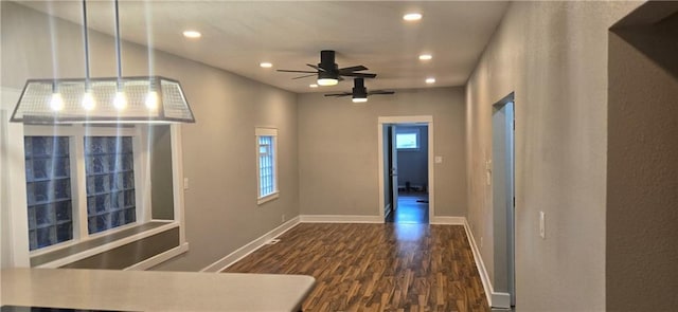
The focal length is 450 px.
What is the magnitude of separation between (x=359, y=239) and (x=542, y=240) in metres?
4.65

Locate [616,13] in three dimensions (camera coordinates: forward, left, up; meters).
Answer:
(1.23, -0.75, 0.39)

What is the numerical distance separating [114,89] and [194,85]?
2.71 meters

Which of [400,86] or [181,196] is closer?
[181,196]

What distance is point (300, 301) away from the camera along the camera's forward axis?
1.83m

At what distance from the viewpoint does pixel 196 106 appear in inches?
183

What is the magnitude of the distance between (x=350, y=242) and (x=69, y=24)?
4.45 m

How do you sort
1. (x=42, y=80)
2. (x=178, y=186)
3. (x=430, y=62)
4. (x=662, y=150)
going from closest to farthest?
(x=662, y=150)
(x=42, y=80)
(x=178, y=186)
(x=430, y=62)

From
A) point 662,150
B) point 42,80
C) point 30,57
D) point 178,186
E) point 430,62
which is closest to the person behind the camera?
point 662,150

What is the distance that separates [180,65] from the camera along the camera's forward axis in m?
4.39

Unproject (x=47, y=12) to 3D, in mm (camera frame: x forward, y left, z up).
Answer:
(2938, 1899, 937)

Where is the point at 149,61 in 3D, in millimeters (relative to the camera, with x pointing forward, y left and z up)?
(3992, 1672, 834)

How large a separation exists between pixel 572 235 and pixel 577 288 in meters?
0.19

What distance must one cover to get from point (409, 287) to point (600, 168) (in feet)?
11.0

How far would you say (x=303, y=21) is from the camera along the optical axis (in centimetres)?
327

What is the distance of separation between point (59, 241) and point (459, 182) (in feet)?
19.7

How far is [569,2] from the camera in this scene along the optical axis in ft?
5.35

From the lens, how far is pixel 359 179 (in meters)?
8.04

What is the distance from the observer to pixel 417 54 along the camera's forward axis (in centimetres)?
463

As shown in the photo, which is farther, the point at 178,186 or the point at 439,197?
the point at 439,197

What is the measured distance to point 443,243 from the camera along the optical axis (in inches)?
247

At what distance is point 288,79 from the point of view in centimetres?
621

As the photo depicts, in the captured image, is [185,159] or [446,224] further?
[446,224]
